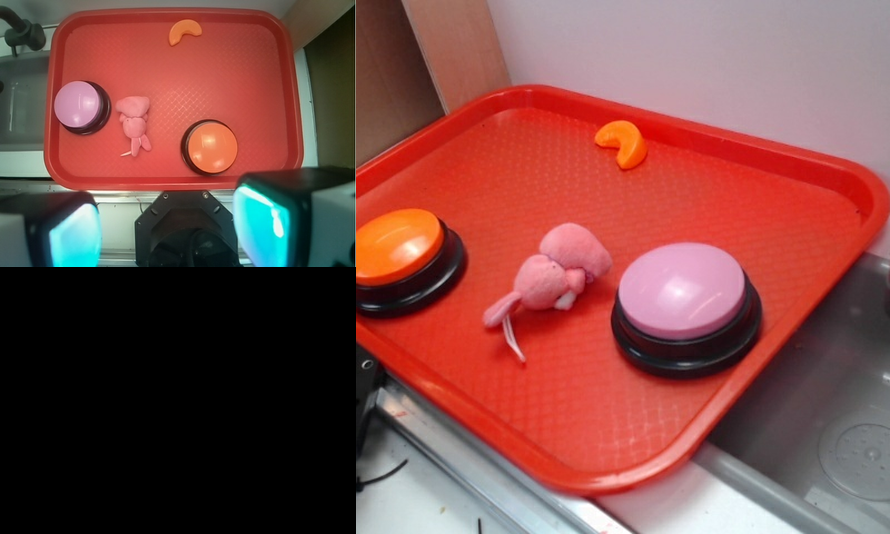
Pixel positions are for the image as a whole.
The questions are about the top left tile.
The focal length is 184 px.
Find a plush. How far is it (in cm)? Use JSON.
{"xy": [133, 123], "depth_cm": 26.9}
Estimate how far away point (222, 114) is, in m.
0.306
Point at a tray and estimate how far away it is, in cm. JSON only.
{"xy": [261, 67], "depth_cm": 31.5}
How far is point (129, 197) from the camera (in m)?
0.291
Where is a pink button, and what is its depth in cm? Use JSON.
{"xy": [79, 103], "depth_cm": 27.2}
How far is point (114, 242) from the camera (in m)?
0.289
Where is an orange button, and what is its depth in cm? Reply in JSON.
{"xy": [211, 147], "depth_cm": 26.3}
